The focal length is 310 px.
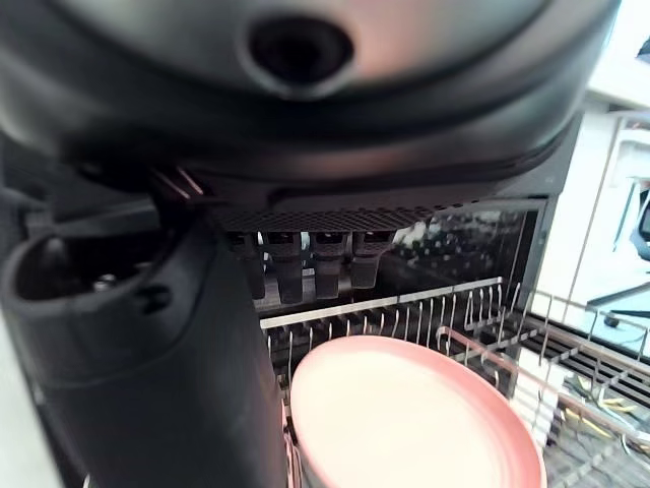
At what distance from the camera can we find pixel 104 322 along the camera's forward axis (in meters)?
0.04

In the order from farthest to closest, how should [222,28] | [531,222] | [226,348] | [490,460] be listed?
[531,222] > [490,460] > [226,348] > [222,28]

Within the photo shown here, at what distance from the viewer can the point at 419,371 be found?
347 mm

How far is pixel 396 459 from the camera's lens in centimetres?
25.6

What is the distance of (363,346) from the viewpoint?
1.167ft

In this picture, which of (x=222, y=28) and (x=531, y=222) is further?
(x=531, y=222)

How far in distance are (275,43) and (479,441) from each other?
33.7 cm

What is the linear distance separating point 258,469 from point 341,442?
218mm

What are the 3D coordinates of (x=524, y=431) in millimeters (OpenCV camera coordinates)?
(176, 155, 268)

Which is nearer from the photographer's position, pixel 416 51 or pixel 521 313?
pixel 416 51

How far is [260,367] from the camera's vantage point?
0.247ft

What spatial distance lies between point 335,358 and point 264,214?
287 mm

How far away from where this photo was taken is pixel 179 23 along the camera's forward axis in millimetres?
41

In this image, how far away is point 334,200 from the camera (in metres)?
0.07

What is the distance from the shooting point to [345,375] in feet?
1.05

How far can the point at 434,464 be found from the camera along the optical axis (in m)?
0.26

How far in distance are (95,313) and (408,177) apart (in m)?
0.06

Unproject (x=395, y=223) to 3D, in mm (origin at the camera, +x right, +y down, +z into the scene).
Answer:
(20, -9, 85)

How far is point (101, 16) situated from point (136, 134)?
0.01m

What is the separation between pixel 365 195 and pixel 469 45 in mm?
31

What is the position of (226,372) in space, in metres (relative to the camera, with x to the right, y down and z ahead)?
(-0.020, 0.024, 0.063)

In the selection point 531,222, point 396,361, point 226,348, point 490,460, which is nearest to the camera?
point 226,348

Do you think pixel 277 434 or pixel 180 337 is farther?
pixel 277 434
